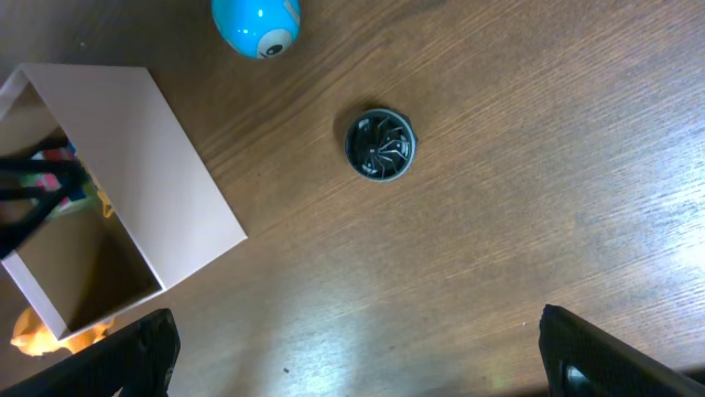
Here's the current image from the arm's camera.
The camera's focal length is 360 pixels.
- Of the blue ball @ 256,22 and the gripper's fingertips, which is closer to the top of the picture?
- The blue ball @ 256,22.
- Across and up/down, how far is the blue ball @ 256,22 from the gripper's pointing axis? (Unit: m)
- Left 0.062 m, up 0.078 m.
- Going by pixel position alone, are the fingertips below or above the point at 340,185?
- Below.
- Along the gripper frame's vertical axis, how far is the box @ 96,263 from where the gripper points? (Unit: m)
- Down 0.161 m.
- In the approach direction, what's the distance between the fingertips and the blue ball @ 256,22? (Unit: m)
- 0.184 m.
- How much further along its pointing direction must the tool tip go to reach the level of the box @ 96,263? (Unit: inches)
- 10.1 in.
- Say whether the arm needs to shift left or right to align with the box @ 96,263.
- Left.
